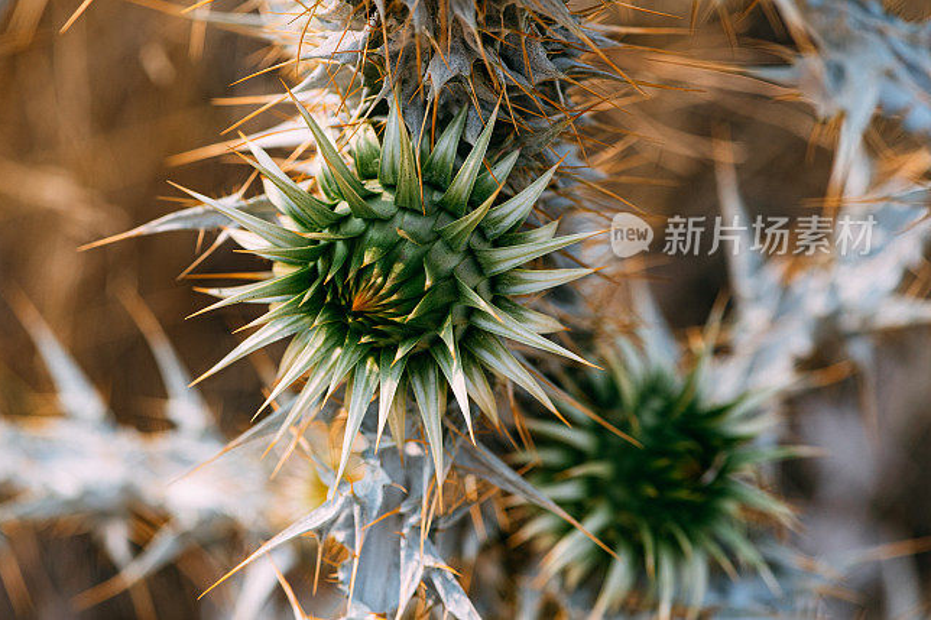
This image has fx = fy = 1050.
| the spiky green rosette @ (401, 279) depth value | 13 centimeters |
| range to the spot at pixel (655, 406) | 19 centimeters |
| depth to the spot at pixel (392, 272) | 13 centimeters |
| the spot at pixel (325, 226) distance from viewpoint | 14 centimeters |
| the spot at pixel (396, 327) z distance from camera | 14 centimeters |
